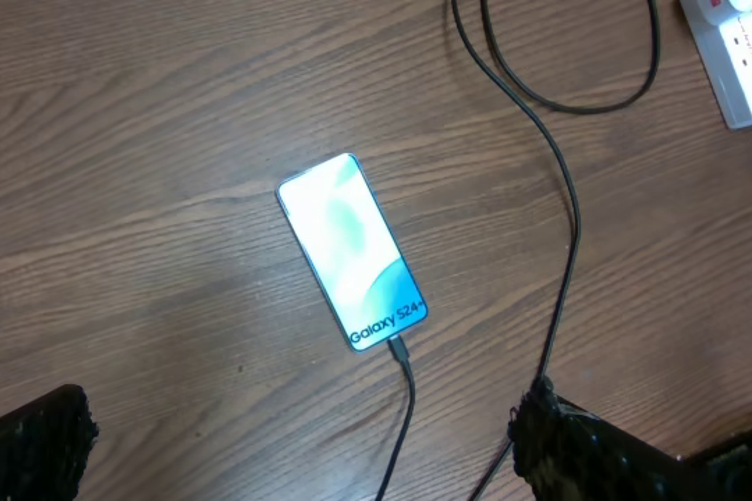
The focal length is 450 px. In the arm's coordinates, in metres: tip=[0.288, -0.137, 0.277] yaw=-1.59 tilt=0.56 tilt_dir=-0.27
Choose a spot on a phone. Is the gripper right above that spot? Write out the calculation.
Phone: pixel (327, 201)
Where the gripper would land: (256, 321)
Offset right in the image ≈ 0.058 m
Offset up in the image ≈ 0.102 m
Image right, in the arm's axes = (cos(yaw), sin(yaw)) = (cos(-1.59), sin(-1.59)) = (-0.019, -1.000)
Image up, in the arm's axes = (-sin(yaw), cos(yaw)) = (1.000, -0.019)
Move = offset right × image right + offset up × image up = 0.058 × (-0.019, -1.000) + 0.102 × (1.000, -0.019) = (0.101, -0.060) m
Target = tip + move = (0.288, -0.137) + (0.101, -0.060) = (0.389, -0.197) m
Length of the move = √(0.101² + (-0.060)²) = 0.117 m
Lined up (within 0.02 m)? 0.117 ≥ 0.02, so no
